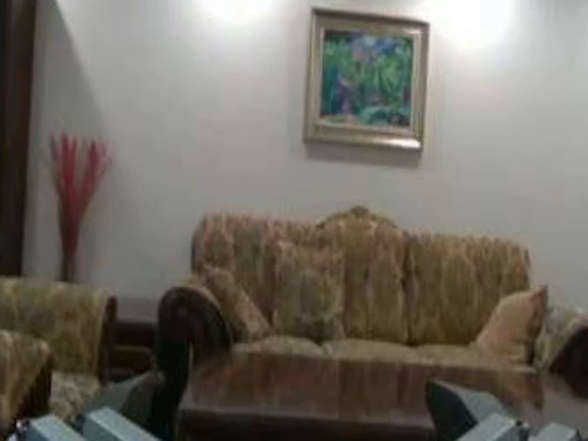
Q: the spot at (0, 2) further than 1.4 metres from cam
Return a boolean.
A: true
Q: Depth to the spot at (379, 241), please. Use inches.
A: approx. 138.9 inches
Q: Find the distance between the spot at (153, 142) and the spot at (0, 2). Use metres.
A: approx. 1.074 metres
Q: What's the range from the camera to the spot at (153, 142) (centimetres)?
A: approx. 367.2 centimetres
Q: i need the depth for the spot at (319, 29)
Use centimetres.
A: approx. 376.2 centimetres
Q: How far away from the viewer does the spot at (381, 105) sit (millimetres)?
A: approx. 3803 millimetres
